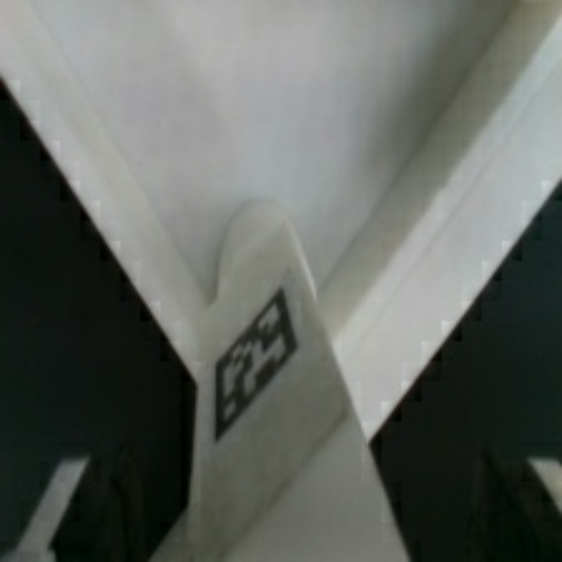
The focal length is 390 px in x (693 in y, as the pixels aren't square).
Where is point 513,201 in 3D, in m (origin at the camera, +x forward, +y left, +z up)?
(0.133, -0.076, 0.014)

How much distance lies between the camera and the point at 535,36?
0.422 ft

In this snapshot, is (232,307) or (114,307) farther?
(114,307)

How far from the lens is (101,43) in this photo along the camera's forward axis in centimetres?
13.0

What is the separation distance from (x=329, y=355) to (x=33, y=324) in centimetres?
12.6

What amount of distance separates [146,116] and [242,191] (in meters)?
0.036

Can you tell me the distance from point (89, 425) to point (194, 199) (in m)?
0.068

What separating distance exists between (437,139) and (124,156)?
0.112m

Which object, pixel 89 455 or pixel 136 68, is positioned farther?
pixel 89 455

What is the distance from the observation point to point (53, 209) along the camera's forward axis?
0.140m

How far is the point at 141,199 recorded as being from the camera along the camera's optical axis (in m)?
0.138

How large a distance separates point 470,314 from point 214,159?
11.3 cm

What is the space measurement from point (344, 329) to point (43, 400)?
0.116 m

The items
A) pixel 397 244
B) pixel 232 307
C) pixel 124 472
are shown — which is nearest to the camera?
pixel 124 472

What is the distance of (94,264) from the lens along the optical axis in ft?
0.478

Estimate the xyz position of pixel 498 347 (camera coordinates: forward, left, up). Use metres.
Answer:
(0.175, -0.094, -0.018)

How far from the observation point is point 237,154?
0.469 feet

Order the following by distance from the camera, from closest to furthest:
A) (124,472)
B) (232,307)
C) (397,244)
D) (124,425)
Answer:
1. (124,472)
2. (232,307)
3. (397,244)
4. (124,425)

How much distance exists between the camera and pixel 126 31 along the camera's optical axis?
0.429 ft

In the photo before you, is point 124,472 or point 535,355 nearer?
point 124,472

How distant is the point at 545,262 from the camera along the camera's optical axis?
0.557 feet

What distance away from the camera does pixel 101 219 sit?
0.116m

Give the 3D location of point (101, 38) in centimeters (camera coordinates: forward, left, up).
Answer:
(13.0, 6.0, 4.4)
